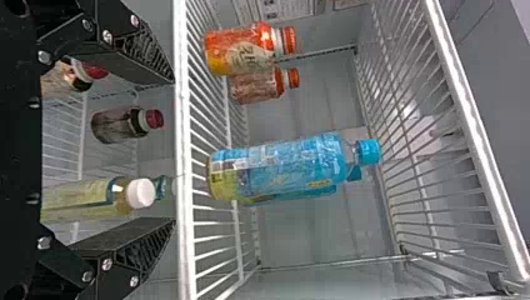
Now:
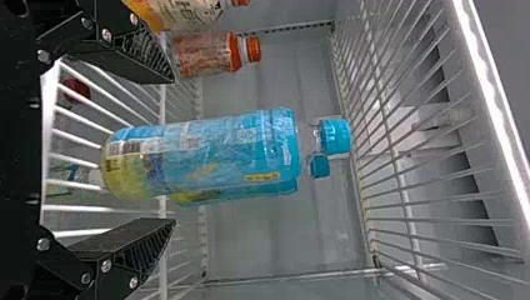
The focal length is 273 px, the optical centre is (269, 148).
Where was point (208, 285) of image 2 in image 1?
[263, 271]
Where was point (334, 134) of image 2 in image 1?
[368, 150]
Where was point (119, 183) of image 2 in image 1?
[220, 189]
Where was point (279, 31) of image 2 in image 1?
[309, 57]
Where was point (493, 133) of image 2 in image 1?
[475, 151]
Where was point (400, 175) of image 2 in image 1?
[419, 177]
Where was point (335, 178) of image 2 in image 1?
[364, 180]
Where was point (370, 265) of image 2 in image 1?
[397, 253]
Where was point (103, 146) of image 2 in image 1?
[208, 165]
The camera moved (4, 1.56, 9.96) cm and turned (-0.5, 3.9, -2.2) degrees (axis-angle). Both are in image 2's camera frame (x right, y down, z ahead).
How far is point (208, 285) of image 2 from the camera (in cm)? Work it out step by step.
Same point in image 1: (263, 271)
Lens distortion: small
With the camera's turn undone = (263, 271) rotated by (0.5, -3.9, 2.2) degrees = (240, 268)
Parallax in x = 240 - 208 = 32 px
Pixels from centre = 240 - 269 = -29 px
Depth = (focal length * move right - pixels from centre * move ahead) / parallax = (273 * 4 - (-29) * 9.96) / 32 = (1092 - (-288.84)) / 32 = 1380.84 / 32 = 43.2 cm
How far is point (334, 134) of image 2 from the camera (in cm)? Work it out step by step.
Same point in image 1: (368, 150)
Lens distortion: small
With the camera's turn undone = (368, 150) rotated by (0.5, -3.9, 2.2) degrees = (347, 151)
Parallax in y = 151 - 134 = 17 px
Pixels from centre = 151 - 148 = 3 px
Depth = (focal length * move down - pixels from centre * move ahead) / parallax = (273 * 1.56 - 3 * 9.96) / 17 = (425.88 - 29.88) / 17 = 396 / 17 = 23.3 cm
